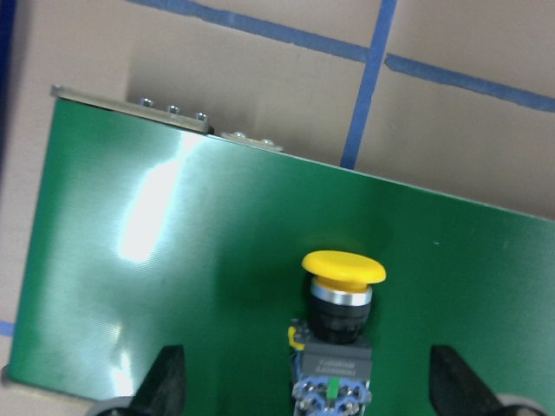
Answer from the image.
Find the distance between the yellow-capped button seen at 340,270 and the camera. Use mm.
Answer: The camera is 195 mm from the yellow-capped button seen at 340,270.
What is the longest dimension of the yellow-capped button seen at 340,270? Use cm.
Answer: Somewhere around 4.3 cm.
